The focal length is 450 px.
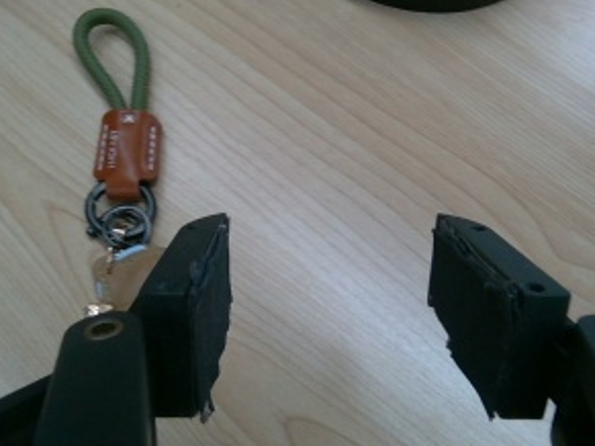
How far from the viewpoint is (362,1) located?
23.3cm

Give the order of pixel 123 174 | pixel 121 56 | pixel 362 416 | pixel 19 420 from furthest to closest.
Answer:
pixel 121 56 > pixel 123 174 > pixel 362 416 > pixel 19 420

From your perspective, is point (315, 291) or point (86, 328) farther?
point (315, 291)

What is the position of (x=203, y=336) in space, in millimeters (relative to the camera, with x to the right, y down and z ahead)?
(-16, 19, 75)

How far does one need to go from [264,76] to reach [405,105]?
0.068 m

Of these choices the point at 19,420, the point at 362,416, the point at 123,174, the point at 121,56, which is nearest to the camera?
the point at 19,420

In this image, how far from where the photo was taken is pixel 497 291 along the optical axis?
0.074m

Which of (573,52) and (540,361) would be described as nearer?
(540,361)

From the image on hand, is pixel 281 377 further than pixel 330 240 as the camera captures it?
No

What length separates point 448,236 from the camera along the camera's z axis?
3.66 inches

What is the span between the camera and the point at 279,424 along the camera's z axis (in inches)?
6.16

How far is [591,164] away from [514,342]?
0.553ft

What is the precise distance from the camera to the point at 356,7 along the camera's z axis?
0.232m

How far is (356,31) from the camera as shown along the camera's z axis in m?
0.225

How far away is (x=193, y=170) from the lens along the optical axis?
19.3 cm

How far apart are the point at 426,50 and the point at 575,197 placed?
99 mm

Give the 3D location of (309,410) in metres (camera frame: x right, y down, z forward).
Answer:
(0.004, 0.067, 0.159)

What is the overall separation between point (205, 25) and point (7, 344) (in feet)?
0.555

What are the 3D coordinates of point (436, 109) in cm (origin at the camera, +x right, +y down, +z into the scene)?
(6.5, -5.3, 20.9)

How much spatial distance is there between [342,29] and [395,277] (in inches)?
5.13

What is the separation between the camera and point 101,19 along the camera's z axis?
0.702ft

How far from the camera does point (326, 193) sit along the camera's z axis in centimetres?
19.1

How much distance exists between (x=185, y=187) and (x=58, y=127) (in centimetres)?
6.7
